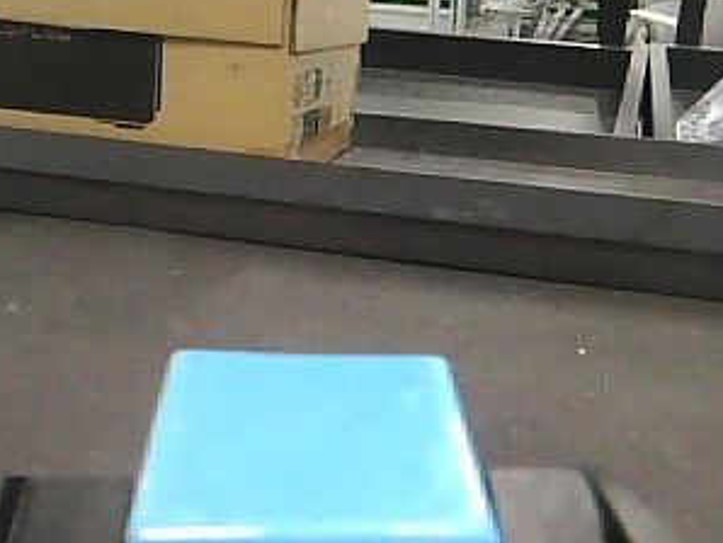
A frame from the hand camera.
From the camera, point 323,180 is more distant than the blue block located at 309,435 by 0.82 m.
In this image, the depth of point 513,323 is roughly 0.86 m.
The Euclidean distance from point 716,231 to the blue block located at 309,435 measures 0.81 m.
